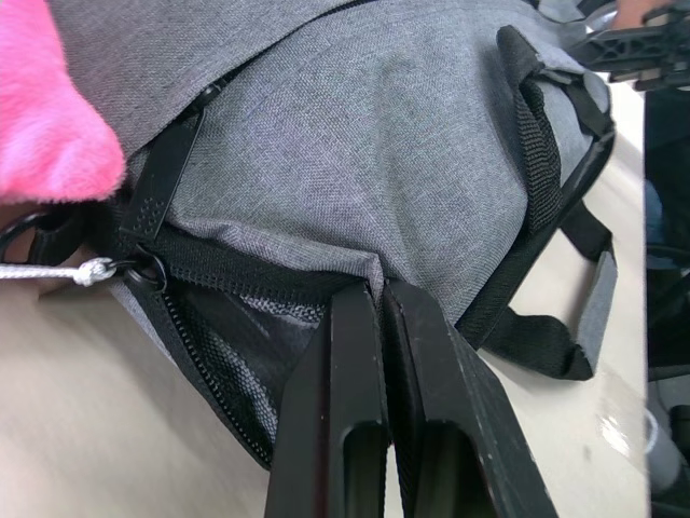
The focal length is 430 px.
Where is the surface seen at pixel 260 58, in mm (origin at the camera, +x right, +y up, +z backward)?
(-20, 48, -103)

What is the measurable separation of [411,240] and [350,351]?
0.044 m

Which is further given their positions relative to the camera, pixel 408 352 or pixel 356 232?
pixel 356 232

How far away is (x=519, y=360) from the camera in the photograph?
0.174 metres

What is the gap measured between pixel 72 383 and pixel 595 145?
0.714 feet

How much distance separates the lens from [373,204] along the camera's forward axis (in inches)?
3.92

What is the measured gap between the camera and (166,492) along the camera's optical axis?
101 mm

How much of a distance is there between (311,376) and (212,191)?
5.3cm

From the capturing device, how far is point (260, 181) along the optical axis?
10.0cm

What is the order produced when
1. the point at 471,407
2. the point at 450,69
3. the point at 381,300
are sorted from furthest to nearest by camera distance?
the point at 450,69 > the point at 381,300 > the point at 471,407

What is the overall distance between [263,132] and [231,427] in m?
0.069

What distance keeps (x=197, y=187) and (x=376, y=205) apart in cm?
4.1

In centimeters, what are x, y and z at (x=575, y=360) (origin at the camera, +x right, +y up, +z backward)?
(10.0, -4.5, -18.2)

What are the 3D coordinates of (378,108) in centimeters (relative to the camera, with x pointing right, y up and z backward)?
(0.9, 3.8, -10.9)

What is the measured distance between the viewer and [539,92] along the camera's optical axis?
138 millimetres

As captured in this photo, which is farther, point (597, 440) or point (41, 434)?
point (597, 440)

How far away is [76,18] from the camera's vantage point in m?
0.100

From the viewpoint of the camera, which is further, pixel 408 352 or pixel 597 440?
pixel 597 440

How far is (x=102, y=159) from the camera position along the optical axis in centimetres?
8.2

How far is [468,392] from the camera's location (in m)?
0.060

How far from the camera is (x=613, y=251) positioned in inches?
9.96

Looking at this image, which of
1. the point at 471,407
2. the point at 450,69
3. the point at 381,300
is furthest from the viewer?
the point at 450,69
